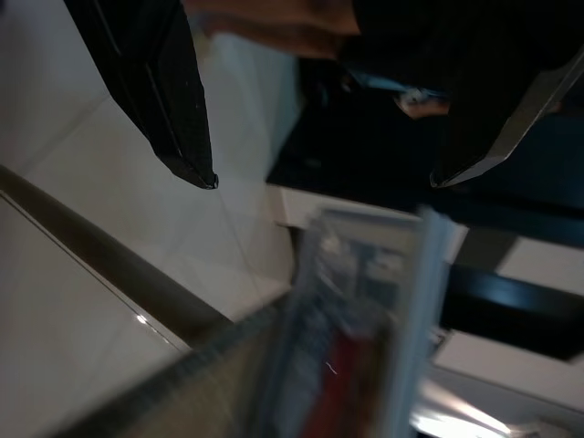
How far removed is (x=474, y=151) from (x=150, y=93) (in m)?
0.08

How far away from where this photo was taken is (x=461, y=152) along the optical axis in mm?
96

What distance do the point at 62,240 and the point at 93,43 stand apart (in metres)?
0.53

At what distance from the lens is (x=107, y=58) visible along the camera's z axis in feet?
0.22

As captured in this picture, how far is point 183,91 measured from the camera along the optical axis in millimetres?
81

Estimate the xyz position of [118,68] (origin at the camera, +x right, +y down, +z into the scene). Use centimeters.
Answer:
(-3.3, -3.0, 6.7)

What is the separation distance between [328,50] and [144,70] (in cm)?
109.5

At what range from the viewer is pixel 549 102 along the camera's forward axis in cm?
7.1

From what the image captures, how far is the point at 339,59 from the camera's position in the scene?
1.03 m

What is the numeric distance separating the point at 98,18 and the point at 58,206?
58.9cm

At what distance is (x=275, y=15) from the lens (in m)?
0.91

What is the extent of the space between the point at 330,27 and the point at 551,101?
0.97m

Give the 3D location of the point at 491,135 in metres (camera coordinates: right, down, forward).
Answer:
(0.044, -0.020, 0.080)

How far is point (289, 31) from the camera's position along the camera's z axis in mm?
1046

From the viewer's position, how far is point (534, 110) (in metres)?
0.07

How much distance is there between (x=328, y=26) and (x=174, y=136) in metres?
0.97

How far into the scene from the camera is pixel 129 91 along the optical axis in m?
0.07

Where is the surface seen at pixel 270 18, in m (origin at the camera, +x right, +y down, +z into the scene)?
(-0.059, -0.538, 0.924)
